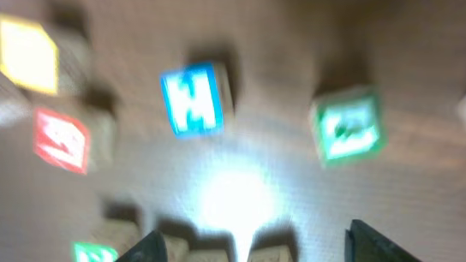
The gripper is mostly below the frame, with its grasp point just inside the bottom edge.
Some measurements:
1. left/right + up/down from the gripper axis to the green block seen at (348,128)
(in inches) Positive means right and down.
(2.0, -0.8)
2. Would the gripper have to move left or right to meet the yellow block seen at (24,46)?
left
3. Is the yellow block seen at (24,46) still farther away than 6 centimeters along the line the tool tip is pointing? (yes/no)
yes
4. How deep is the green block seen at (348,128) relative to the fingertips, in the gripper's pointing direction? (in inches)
2.5
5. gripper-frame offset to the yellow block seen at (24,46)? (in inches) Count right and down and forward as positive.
(-5.0, -2.3, 3.6)
